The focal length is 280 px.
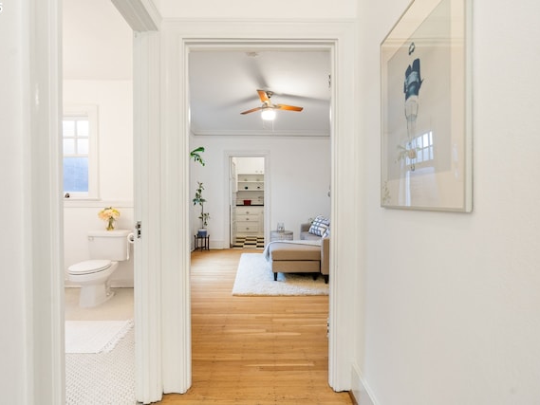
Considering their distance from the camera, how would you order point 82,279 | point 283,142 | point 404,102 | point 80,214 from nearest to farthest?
point 404,102 → point 82,279 → point 80,214 → point 283,142

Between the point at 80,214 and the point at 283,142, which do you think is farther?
the point at 283,142

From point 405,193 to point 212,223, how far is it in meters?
5.44

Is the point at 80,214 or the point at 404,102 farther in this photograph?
the point at 80,214

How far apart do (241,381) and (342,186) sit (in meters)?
1.37

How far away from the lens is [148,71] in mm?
1573

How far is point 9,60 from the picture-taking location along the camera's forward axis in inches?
25.9

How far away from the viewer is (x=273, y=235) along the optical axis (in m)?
5.75

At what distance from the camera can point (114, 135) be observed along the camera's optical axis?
3.29 meters

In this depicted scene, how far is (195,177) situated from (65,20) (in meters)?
4.11

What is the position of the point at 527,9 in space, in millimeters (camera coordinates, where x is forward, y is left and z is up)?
(626, -554, 415)

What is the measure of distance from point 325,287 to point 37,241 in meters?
3.24

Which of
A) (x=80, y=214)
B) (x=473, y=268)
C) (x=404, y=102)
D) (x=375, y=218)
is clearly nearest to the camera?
(x=473, y=268)

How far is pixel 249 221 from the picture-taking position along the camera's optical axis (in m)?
8.43

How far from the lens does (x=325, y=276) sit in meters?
3.91

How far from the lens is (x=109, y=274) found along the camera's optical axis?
2.89 metres

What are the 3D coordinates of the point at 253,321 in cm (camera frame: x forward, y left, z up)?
(265, 15, -111)

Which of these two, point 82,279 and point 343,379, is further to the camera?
point 82,279

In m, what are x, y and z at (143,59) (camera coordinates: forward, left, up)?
(1.57, 0.71, 0.80)

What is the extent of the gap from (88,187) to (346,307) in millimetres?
3191

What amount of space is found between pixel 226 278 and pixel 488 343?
3.51m

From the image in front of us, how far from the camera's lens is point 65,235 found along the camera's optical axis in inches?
129

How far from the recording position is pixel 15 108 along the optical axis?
67 centimetres
